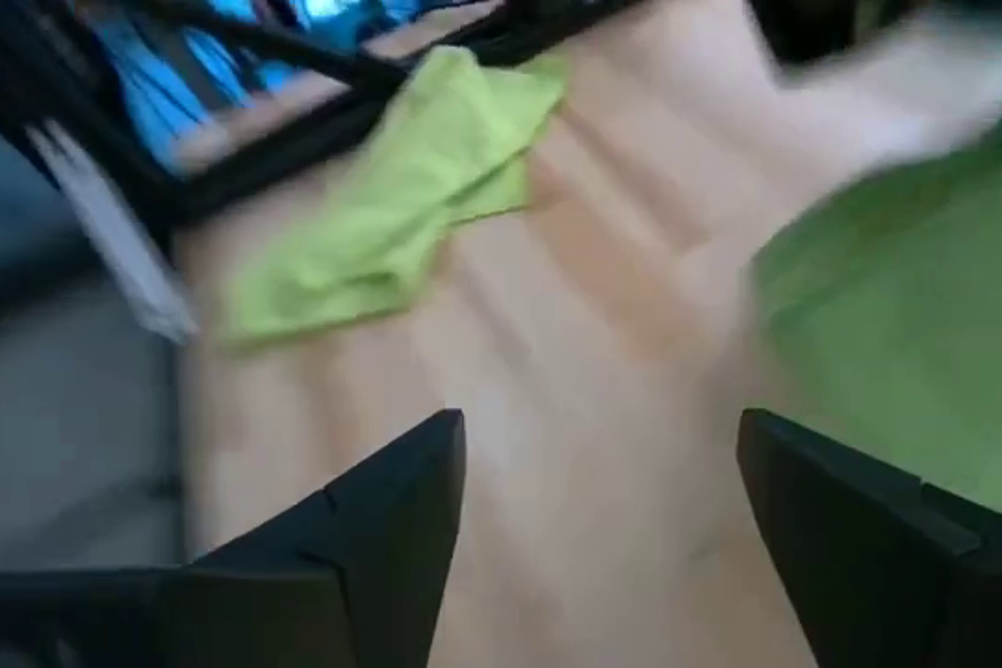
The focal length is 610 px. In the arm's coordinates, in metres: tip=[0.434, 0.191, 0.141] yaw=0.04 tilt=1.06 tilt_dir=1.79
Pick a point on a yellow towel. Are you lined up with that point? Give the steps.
Yellow towel: pixel (435, 177)
Where the gripper would land if lowered straight down: (712, 623)
Gap right in the picture ~ -0.142 m
Gap up in the picture ~ 0.283 m
Picture right, in the arm's axes = (cos(yaw), sin(yaw)) = (cos(0.04), sin(0.04)) = (0.999, 0.040)
Picture up, in the arm's axes = (-sin(yaw), cos(yaw)) = (-0.040, 0.999)
Move = gap right * picture right + gap up * picture up = -0.142 * (0.999, 0.040) + 0.283 * (-0.040, 0.999) = (-0.153, 0.277) m
Target = tip + move = (0.434, 0.191) + (-0.153, 0.277) = (0.281, 0.468) m
Length of the move = sqrt((-0.153)**2 + 0.277**2) = 0.316 m
Lined up (within 0.02 m)? 0.316 >= 0.02, so no
